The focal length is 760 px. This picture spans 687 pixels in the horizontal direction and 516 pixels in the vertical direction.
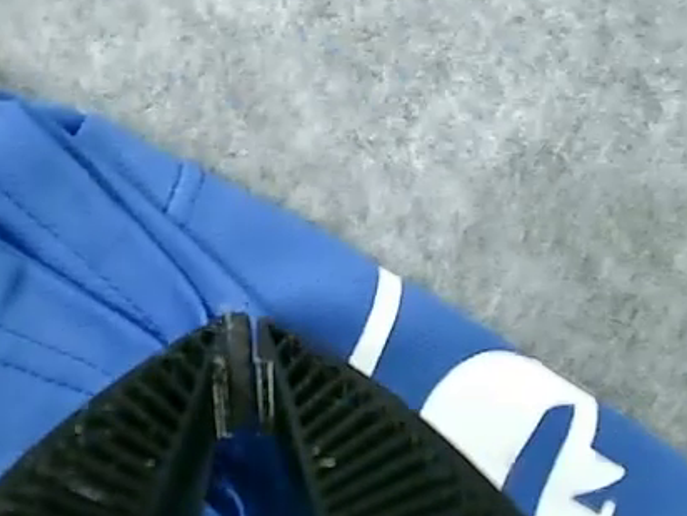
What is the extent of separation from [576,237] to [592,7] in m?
0.055

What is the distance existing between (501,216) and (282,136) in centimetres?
5.2

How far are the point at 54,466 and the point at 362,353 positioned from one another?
2.67 inches

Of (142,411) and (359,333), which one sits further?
(359,333)

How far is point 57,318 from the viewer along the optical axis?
0.459 feet

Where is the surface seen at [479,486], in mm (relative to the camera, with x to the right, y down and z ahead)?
(16, 27, 93)

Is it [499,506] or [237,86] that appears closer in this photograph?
[499,506]

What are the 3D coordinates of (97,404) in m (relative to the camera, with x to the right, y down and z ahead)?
(-0.034, 0.020, 0.104)

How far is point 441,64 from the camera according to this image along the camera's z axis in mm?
174

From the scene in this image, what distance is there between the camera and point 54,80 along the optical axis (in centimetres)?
16.1

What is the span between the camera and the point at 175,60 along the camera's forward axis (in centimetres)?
16.5

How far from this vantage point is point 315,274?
0.483 ft

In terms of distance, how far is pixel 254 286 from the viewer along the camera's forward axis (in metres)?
0.145

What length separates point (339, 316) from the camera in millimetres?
147

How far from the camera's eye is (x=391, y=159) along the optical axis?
17.1cm

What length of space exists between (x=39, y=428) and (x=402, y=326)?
0.071 m

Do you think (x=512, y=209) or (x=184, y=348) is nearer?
(x=184, y=348)

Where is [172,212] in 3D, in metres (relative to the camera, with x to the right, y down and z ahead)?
(-0.033, -0.009, 0.145)

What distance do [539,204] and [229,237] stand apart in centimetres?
7.3

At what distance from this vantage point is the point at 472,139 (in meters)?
0.174

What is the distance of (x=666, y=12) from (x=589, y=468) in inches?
4.20
